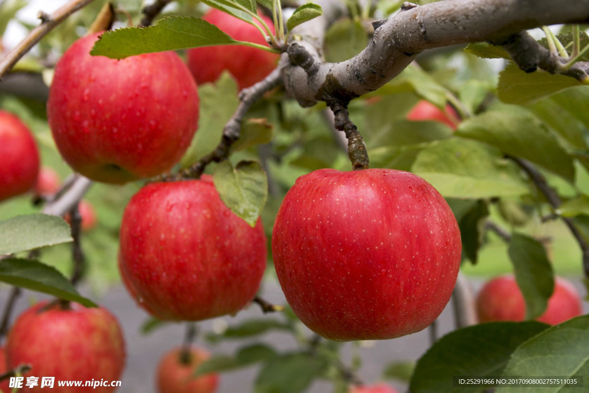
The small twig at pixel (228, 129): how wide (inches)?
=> 0.4 inches
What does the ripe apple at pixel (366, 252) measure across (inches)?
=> 3.1 inches
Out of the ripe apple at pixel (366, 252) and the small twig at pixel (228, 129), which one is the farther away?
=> the small twig
